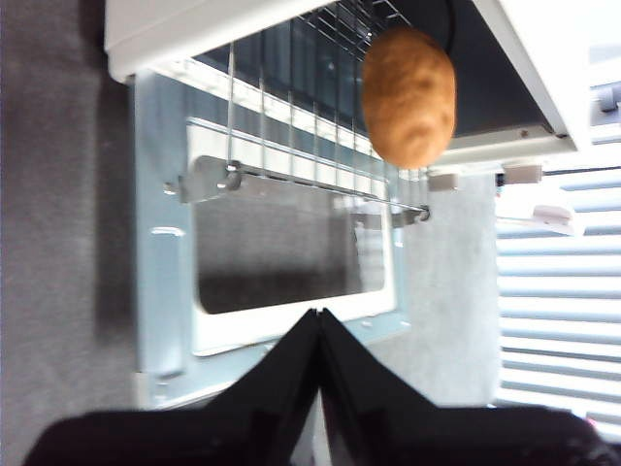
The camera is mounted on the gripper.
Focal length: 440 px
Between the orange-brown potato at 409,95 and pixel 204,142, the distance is 12.3 centimetres.
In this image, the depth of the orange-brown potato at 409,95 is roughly 26.2 centimetres.
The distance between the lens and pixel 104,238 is 23.9 centimetres.
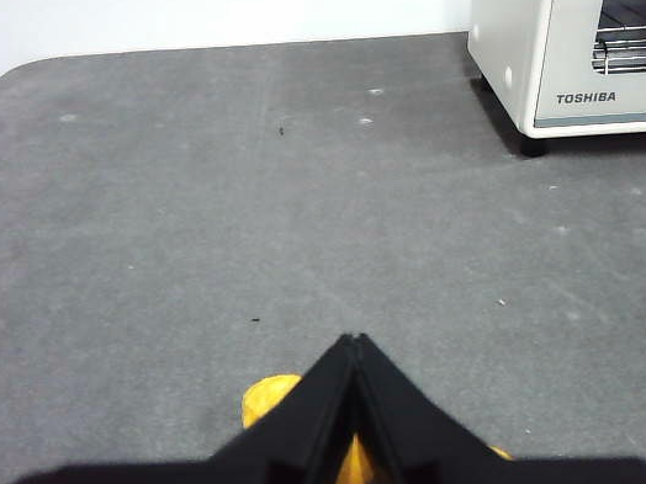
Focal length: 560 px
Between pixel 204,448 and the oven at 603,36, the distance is 33.9 centimetres.
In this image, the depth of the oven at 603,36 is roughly 35.4 centimetres.
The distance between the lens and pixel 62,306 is 32.9 centimetres.
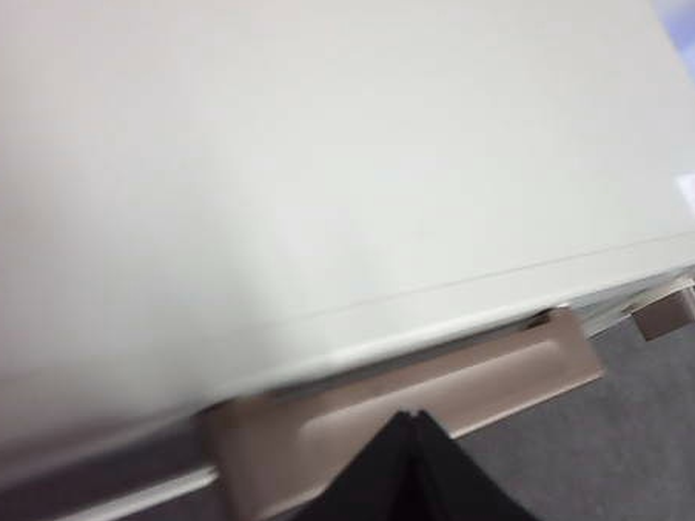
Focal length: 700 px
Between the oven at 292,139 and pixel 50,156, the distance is 6.0 centimetres.
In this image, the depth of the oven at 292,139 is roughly 19.3 centimetres.
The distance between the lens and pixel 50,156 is 15.8 centimetres.
